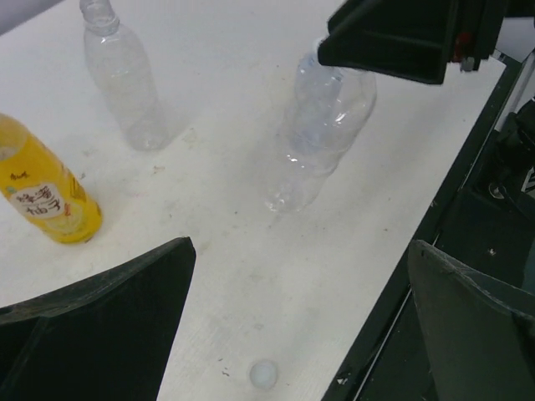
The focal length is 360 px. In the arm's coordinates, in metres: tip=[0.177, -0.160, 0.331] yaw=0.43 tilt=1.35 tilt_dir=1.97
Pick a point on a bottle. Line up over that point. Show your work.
Bottle: at (37, 184)
Where the gripper would land: (264, 336)
Gap right in the picture ≈ -0.226 m
Gap up in the picture ≈ 0.111 m
Picture right, in the arm's axes = (cos(yaw), sin(yaw)) = (cos(0.43), sin(0.43)) = (0.909, 0.417)
Picture up, in the arm's axes = (-sin(yaw), cos(yaw)) = (-0.417, 0.909)
Move = gap right · picture right + gap up · picture up = -0.226 · (0.909, 0.417) + 0.111 · (-0.417, 0.909) = (-0.252, 0.007) m
Goal = tip + move = (0.177, -0.160) + (-0.252, 0.007) = (-0.075, -0.153) m
Length of the move = √((-0.252)² + 0.007²) = 0.252 m
Lined up to begin with (within 0.02 m)? 0.252 ≥ 0.02, so no
